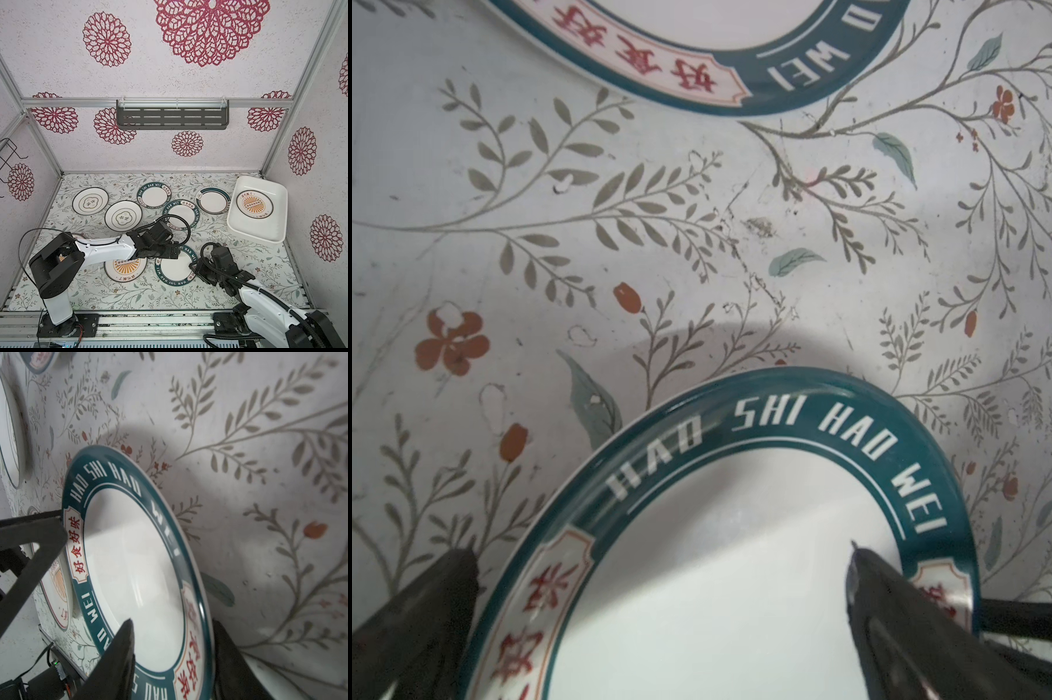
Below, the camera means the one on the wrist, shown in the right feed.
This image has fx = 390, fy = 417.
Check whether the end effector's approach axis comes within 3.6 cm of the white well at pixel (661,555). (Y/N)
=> Y
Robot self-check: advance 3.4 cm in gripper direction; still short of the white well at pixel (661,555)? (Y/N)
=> N
